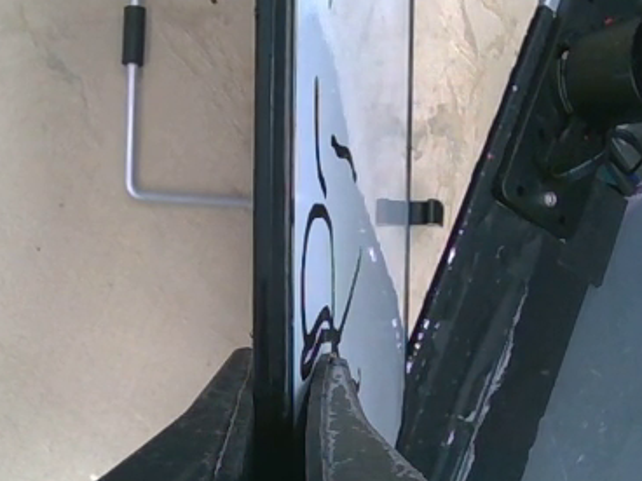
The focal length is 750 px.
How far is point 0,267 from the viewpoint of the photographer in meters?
0.319

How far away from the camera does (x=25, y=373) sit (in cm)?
32.4

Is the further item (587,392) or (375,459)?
(587,392)

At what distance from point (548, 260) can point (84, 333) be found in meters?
0.288

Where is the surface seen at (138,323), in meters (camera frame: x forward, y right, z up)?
(0.349, -0.085, -0.039)

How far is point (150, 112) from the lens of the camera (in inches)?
13.78

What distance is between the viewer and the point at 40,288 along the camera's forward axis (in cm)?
32.7

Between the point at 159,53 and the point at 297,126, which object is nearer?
the point at 297,126

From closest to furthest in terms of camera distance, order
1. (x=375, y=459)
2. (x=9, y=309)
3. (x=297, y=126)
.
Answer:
1. (x=375, y=459)
2. (x=297, y=126)
3. (x=9, y=309)

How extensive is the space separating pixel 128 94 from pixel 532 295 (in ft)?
0.897

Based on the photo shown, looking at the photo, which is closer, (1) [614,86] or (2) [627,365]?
(1) [614,86]

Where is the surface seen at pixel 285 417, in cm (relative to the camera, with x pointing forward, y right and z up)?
(11.2, -0.5, -2.6)

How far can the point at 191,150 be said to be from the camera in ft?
1.181

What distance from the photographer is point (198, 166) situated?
1.188 feet

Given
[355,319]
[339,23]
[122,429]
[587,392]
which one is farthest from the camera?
[587,392]

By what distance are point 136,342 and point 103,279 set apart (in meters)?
0.033

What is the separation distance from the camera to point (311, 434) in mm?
101

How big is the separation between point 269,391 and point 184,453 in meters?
0.022

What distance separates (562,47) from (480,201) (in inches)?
4.54

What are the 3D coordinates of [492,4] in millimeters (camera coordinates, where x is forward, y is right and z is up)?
(456, 105, 144)

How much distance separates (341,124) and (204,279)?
0.225 m

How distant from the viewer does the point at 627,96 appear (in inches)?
16.70

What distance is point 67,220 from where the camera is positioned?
0.332m
